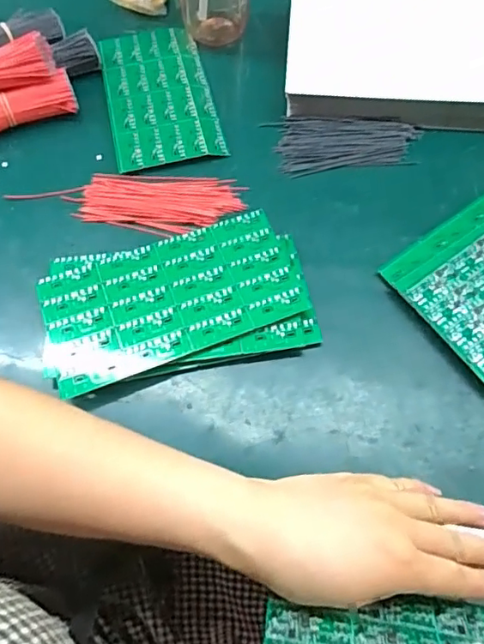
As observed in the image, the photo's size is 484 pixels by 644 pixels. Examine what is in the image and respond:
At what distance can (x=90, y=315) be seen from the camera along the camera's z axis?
1.339ft

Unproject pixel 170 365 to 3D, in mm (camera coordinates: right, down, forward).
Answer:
(-53, 30, 401)

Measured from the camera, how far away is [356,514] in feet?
1.061

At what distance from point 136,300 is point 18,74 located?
0.845 ft

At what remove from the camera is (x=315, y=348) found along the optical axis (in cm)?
41.7

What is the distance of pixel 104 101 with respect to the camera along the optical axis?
53.0 cm

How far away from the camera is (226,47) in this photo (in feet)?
1.825

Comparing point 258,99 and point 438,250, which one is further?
point 258,99

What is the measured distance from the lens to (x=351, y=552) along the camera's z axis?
31.0 centimetres

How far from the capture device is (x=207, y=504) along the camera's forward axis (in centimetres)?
31.4

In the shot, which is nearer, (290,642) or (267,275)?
(290,642)

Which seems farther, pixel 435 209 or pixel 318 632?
pixel 435 209

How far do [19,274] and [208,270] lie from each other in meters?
0.159

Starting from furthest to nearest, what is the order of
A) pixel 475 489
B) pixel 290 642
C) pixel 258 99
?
pixel 258 99
pixel 475 489
pixel 290 642

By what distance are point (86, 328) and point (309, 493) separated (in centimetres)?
19.7

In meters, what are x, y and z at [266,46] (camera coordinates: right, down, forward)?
(0.026, -0.296, 0.538)

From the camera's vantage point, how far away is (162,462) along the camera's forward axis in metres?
0.327

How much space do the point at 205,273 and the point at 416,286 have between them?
166 millimetres

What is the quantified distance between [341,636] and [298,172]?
35.3cm

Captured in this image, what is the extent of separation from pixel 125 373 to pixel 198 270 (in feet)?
0.317

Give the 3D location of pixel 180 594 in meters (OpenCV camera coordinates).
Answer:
(-0.049, 0.215, 0.462)

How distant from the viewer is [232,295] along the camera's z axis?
41.4cm

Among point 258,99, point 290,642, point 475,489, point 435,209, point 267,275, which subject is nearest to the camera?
point 290,642
